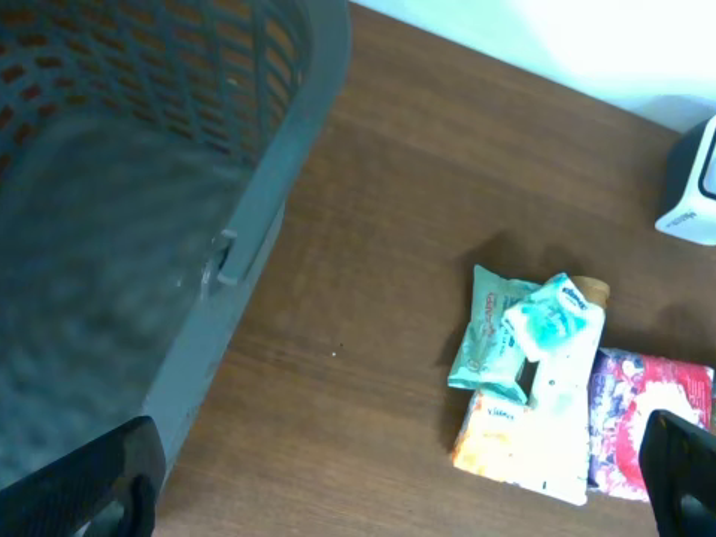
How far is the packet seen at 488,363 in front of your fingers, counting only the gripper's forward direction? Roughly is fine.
About 303 millimeters.
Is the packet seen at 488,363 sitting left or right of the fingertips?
Right.
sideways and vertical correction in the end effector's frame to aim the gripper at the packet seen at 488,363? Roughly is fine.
Right 79 millimeters, then down 210 millimeters.
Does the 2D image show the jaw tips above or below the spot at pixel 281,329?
Below.
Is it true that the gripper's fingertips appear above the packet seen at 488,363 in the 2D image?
No.
